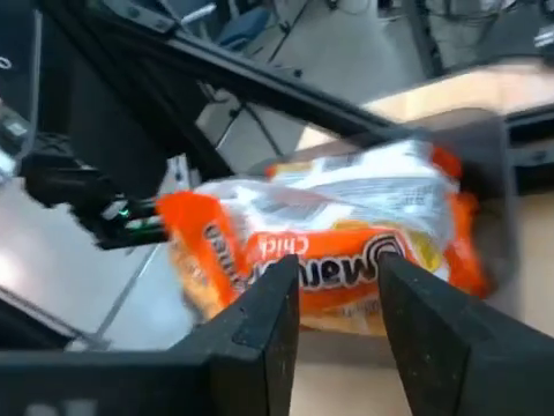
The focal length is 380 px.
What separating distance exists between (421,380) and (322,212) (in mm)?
74

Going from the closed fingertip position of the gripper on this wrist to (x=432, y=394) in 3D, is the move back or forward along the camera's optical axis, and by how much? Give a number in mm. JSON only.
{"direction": "back", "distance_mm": 36}

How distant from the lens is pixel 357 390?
22.5 centimetres

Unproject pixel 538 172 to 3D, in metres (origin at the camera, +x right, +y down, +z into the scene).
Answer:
(0.180, -0.024, 0.243)

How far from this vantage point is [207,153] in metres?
0.338

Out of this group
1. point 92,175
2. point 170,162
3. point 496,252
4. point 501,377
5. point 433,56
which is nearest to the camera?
point 501,377

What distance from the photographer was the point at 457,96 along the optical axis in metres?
0.370

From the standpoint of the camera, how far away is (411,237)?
12.5 centimetres

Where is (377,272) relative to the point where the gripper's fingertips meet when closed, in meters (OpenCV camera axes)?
(0.015, 0.002, 0.013)

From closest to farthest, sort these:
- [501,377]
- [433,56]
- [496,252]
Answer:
[501,377]
[496,252]
[433,56]

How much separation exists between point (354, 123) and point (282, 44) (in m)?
3.535

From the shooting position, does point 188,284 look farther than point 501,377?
Yes

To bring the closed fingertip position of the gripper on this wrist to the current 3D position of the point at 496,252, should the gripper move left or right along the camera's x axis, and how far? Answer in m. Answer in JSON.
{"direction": "right", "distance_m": 0.126}

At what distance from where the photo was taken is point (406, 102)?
412 millimetres

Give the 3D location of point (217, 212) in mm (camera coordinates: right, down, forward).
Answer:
(-24, 2, 157)

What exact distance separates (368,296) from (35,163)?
1.500 feet

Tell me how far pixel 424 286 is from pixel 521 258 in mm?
188

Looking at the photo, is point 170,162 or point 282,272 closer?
point 282,272

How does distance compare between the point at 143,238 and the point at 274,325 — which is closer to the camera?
the point at 274,325

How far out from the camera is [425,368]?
7.5 cm

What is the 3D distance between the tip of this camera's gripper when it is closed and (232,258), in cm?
5.6

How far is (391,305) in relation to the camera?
94mm

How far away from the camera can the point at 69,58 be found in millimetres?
299

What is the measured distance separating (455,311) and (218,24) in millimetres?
3032

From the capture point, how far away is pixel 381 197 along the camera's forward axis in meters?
0.144

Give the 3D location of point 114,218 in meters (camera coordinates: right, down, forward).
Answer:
(-0.217, 0.015, 0.519)

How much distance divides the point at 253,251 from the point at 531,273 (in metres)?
0.180
